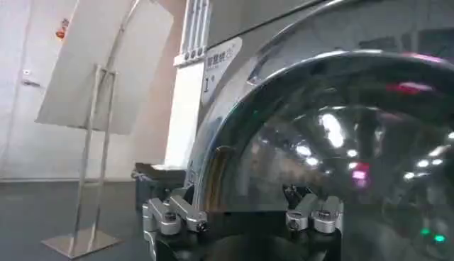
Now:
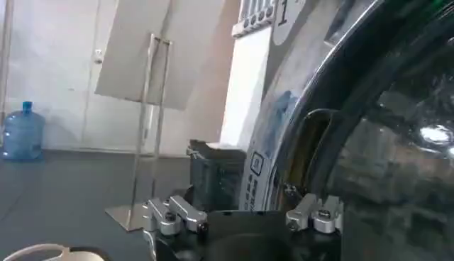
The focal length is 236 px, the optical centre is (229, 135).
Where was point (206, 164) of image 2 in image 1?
[152, 186]
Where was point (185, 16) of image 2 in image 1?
[130, 51]
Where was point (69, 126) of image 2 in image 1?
out of view
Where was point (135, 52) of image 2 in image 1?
[80, 82]
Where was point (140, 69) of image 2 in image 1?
[85, 98]
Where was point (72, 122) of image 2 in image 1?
out of view
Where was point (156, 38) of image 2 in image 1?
[102, 70]
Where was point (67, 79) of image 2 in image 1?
out of view
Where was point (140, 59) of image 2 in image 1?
[86, 88]
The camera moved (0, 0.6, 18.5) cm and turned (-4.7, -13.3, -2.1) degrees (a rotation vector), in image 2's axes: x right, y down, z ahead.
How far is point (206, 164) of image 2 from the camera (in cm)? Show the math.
In image 1: (152, 186)
Lens distortion: small
With the camera's turn undone = (152, 186) rotated by (4.7, 13.3, 2.1) degrees = (209, 162)
Disparity in x = 209 − 206 = 3 px, too small to triangulate
Depth ≈ 152.6 cm
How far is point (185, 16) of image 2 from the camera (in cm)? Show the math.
In image 1: (130, 51)
Lens distortion: small
With the camera's turn undone = (130, 51) rotated by (4.7, 13.3, 2.1) degrees = (191, 32)
Disparity in y = 32 − 16 = 16 px
Pixels from centre = 32 − 135 = -103 px
Depth = (focal length × move down − pixels from centre × move ahead) ÷ disparity = (236 × 0.6 − (-103) × 18.5) ÷ 16 = (141.6 − (-1905.5)) ÷ 16 = 2047.1 ÷ 16 = 127.9 cm
